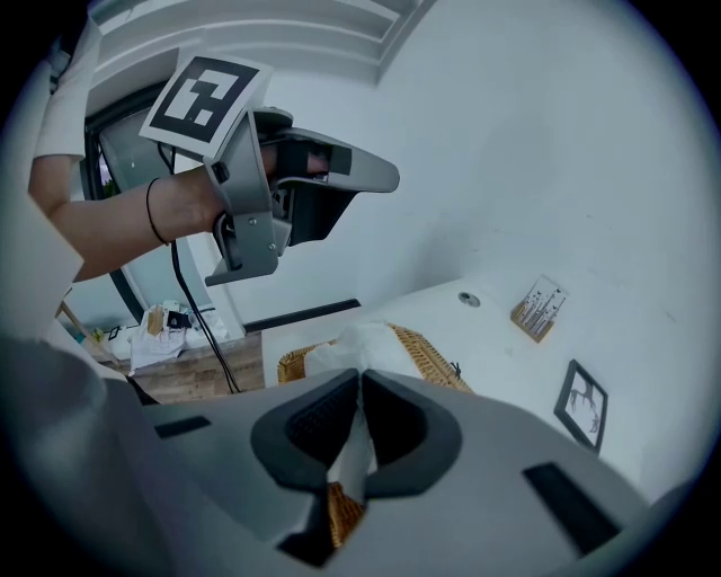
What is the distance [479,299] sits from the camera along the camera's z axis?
16.74 inches

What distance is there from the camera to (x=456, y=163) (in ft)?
1.40

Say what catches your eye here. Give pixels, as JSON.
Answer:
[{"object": "tissue", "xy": [352, 452]}, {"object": "box", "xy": [426, 364]}]

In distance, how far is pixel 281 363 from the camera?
15.1cm

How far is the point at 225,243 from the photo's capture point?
0.346ft

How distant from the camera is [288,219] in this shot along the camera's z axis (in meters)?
0.15

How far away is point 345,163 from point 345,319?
0.897 feet

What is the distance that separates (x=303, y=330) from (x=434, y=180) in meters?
0.62

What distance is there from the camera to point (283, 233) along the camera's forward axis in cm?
11.6

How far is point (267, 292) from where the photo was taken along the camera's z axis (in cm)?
91.8

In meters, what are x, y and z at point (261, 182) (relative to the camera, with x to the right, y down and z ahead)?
(-0.055, -0.058, 0.078)

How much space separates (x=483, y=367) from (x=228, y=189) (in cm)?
40.8

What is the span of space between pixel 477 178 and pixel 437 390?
565 millimetres

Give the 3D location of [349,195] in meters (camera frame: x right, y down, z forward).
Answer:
(-0.011, -0.082, 0.144)

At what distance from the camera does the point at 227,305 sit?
81.7cm

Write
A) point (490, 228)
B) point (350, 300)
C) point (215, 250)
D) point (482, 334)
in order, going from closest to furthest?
1. point (482, 334)
2. point (490, 228)
3. point (215, 250)
4. point (350, 300)

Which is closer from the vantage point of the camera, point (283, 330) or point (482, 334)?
point (283, 330)

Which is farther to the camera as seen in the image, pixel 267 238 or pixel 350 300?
pixel 350 300
